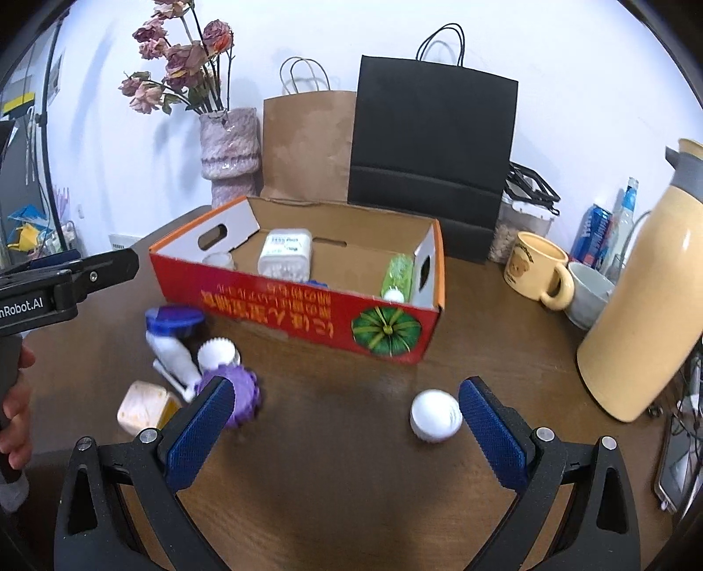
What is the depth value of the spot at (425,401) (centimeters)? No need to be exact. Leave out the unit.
19
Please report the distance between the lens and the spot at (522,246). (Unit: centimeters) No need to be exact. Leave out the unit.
33
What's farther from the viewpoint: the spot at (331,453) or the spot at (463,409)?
spot at (331,453)
